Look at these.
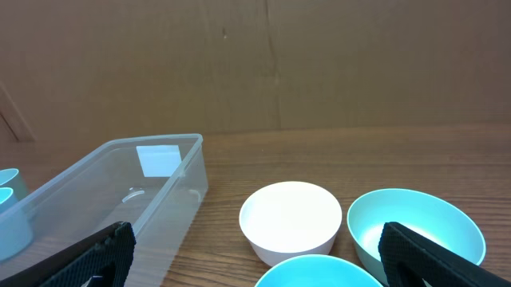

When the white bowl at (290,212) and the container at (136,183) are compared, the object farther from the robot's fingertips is the container.
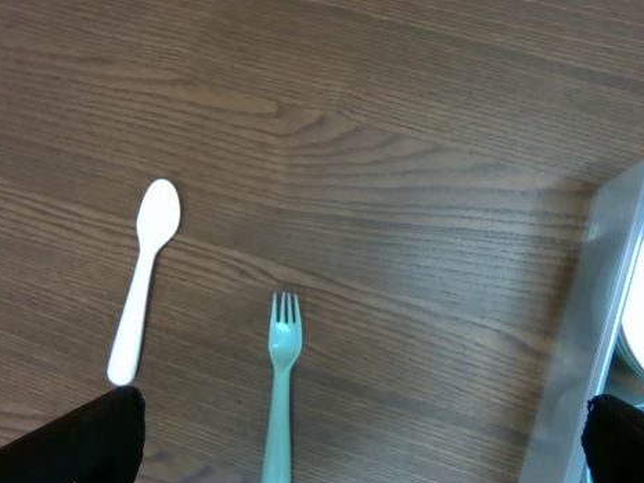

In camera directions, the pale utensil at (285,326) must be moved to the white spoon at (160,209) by 10.0 centimetres left, 8.9 centimetres up and 0.9 centimetres forward.
